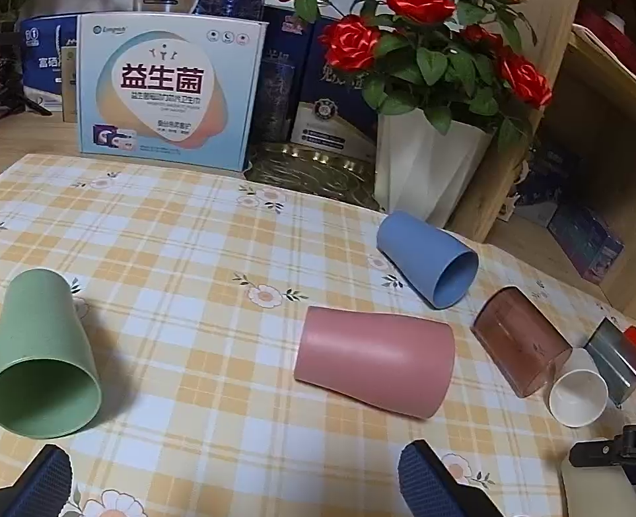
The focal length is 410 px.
What's the camera depth reading for the pink cup seen at (373, 360)?
Answer: 256 mm
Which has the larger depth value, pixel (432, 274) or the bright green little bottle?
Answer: This image doesn't seem to have a bright green little bottle in it.
At which pixel can you see a green cup, and how far away, in mm?
Answer: (41, 346), 171 mm
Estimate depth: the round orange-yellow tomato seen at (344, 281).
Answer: I can't spot any round orange-yellow tomato.
